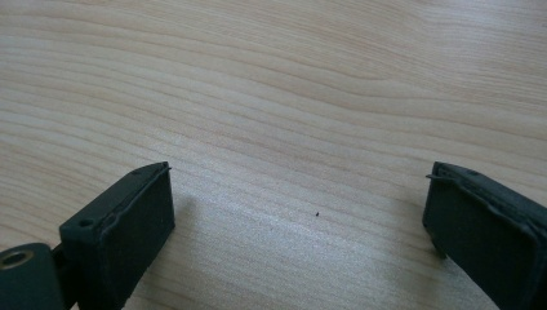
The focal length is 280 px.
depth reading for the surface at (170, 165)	109 millimeters
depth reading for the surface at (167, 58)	136 millimeters
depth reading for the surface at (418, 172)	106 millimeters
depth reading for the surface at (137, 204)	66 millimeters
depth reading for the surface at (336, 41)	140 millimeters
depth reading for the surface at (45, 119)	120 millimeters
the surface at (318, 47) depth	138 millimeters
